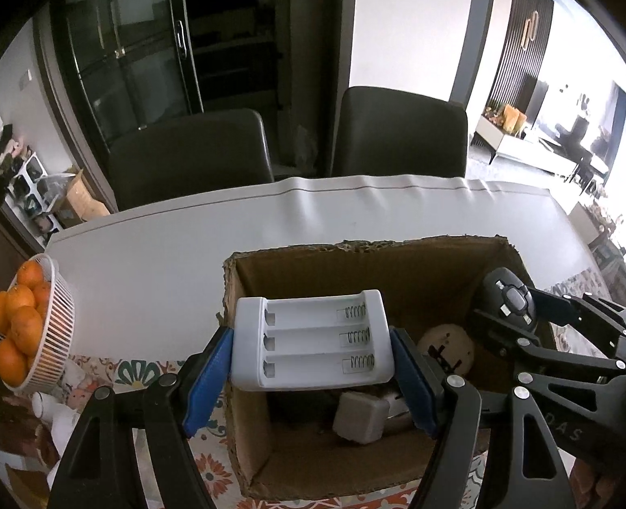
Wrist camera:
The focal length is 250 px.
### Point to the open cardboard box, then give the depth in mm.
[354, 254], 164 mm

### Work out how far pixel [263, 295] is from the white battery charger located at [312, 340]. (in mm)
Estimated: 90 mm.

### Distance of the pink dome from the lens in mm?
I'd need a view that shows the pink dome, and this one doesn't.

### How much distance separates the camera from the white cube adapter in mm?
Somewhere near 179 mm.

